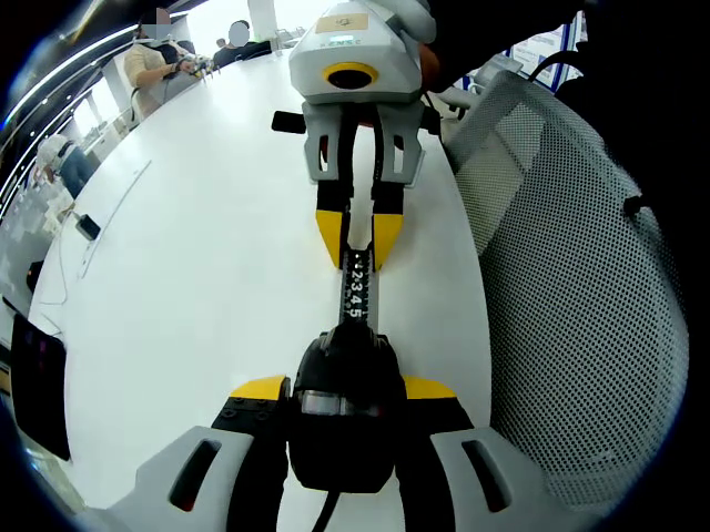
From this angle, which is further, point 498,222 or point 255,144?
point 255,144

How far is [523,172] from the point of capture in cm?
18.7

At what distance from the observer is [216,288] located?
0.192 meters

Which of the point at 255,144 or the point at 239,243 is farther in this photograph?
the point at 255,144

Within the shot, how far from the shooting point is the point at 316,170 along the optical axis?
0.164 m

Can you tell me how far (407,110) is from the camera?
13.1 centimetres

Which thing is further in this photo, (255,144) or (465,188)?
(255,144)

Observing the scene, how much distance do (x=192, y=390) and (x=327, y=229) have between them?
18.0cm

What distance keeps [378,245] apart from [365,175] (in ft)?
0.392

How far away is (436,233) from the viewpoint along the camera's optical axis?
0.215 meters

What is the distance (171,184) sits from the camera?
0.932ft

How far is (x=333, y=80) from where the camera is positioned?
0.097 meters

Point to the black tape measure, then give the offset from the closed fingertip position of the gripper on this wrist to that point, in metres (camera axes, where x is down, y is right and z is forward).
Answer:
[342, 443], offset (0.005, -0.006, -0.047)

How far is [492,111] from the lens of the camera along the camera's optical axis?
0.202 meters

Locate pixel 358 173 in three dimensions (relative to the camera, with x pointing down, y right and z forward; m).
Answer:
(-0.113, 0.010, 0.259)

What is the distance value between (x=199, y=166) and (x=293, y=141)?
0.162 metres

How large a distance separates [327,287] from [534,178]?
0.235 metres

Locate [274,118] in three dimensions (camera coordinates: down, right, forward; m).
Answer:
(-0.141, -0.070, 0.178)
